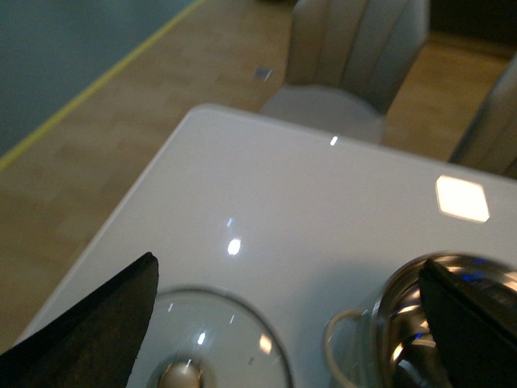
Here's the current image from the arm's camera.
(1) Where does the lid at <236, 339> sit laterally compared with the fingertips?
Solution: 35 millimeters left
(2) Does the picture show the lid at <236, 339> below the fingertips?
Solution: yes
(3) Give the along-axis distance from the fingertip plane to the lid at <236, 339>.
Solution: approx. 173 millimeters
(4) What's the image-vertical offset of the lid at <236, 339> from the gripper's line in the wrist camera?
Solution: 270 millimeters down
